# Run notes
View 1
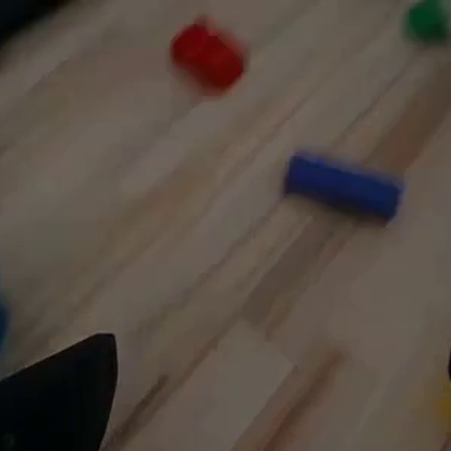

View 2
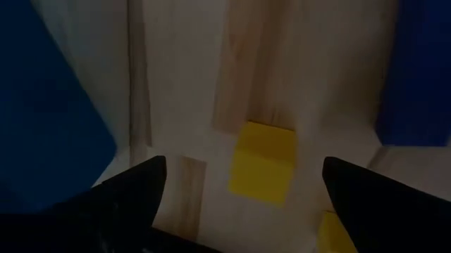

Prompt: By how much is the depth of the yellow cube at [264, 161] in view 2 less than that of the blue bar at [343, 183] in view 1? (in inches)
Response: 8.1 inches

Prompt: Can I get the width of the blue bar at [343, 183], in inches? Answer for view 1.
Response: 1.1 inches

